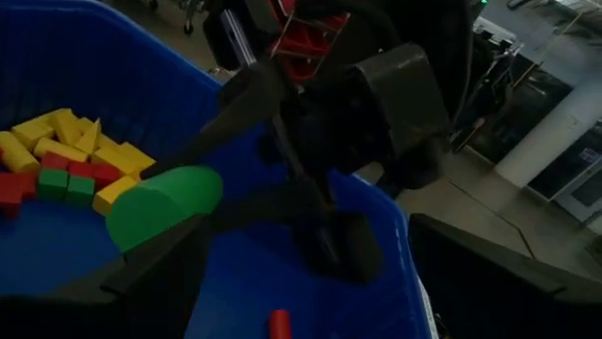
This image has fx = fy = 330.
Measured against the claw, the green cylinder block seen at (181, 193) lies left.
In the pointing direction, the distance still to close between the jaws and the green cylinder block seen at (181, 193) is 1.2 inches.
